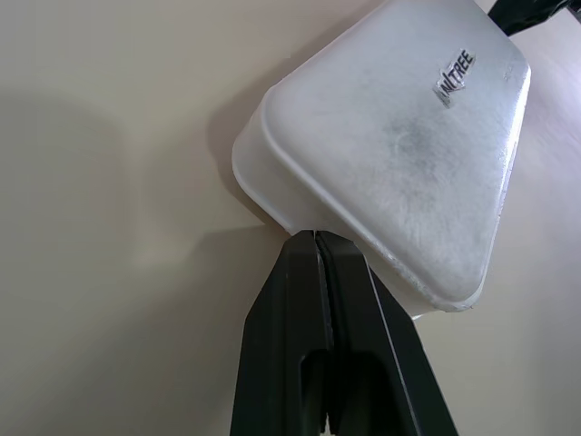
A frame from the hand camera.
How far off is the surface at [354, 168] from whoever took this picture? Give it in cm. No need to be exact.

9 cm

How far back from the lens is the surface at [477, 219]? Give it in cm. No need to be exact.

11 cm

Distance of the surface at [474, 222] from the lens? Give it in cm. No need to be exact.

11 cm

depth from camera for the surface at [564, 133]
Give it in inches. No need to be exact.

12 in

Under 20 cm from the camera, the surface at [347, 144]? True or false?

true

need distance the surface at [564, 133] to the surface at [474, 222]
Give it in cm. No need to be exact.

27 cm

